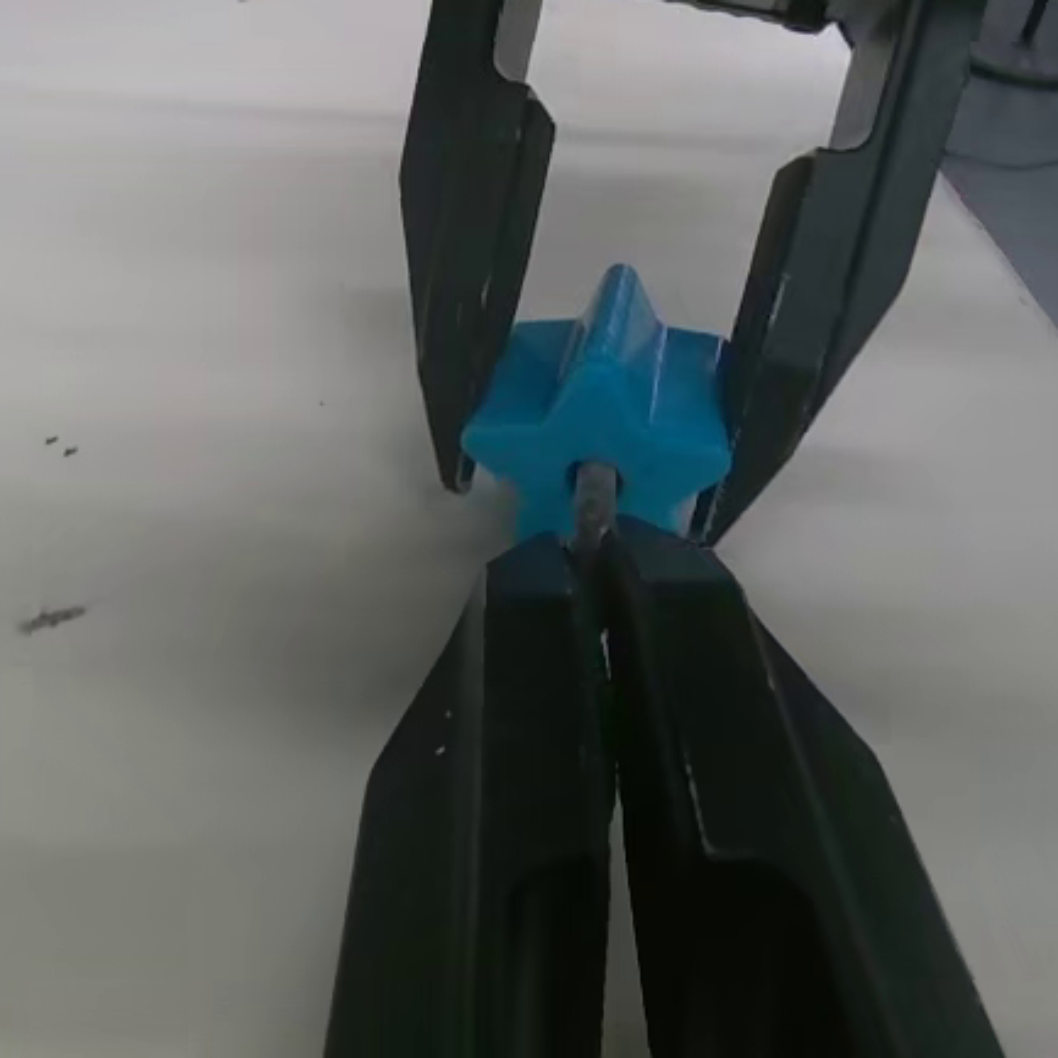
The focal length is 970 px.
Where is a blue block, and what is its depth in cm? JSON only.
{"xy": [612, 387], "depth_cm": 11.4}
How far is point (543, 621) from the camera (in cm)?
7.6
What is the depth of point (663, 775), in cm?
6.5
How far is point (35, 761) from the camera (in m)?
0.107
